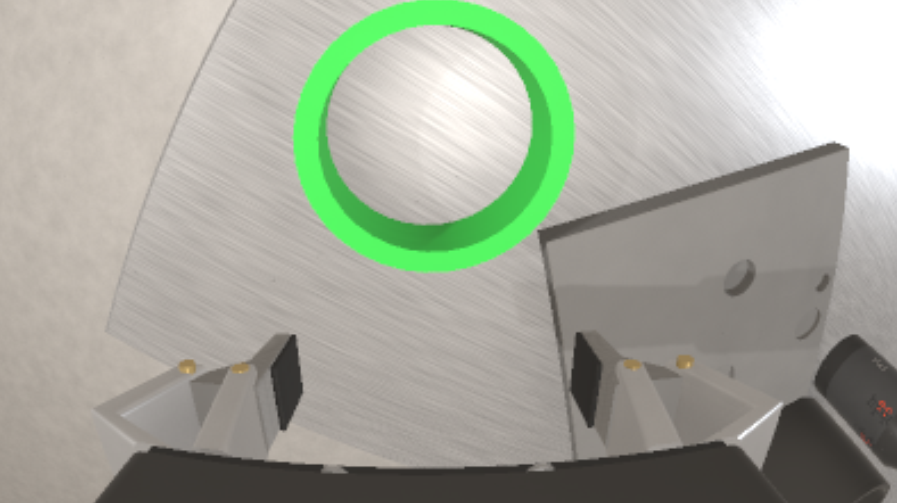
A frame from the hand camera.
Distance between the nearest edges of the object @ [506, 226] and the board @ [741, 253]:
0.6 in
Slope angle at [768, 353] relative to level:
0 deg
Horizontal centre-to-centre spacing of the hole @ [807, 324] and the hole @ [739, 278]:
3.1 in
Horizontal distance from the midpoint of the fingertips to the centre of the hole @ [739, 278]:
6.0 in
